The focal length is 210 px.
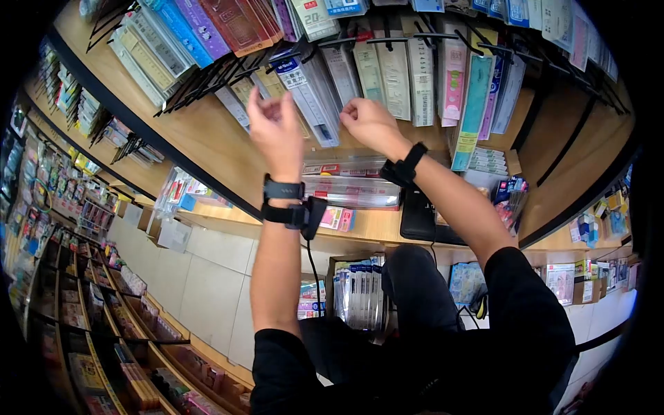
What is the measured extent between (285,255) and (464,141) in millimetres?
423

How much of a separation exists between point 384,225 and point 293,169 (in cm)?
44.3

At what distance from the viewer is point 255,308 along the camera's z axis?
286mm

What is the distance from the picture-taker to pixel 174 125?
386mm

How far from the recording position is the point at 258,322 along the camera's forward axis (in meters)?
0.28

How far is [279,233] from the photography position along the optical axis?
290 millimetres

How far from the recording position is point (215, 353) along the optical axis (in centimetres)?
100.2

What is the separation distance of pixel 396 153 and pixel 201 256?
1.47m

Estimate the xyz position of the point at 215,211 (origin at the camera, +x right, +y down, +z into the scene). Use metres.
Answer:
(-0.504, 0.032, 0.924)

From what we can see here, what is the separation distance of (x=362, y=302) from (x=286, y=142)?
68.5 centimetres

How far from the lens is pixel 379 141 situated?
1.009ft

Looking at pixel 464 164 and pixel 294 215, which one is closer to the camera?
pixel 294 215

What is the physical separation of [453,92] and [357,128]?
0.657 ft

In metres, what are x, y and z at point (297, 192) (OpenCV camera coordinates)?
(-0.034, -0.018, 0.293)

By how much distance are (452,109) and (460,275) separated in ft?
2.68

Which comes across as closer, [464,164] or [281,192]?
[281,192]

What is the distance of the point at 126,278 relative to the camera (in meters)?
1.51

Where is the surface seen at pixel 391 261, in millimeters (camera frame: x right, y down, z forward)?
(194, 157, 562)

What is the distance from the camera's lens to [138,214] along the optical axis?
1.46 meters

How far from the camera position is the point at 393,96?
0.37m
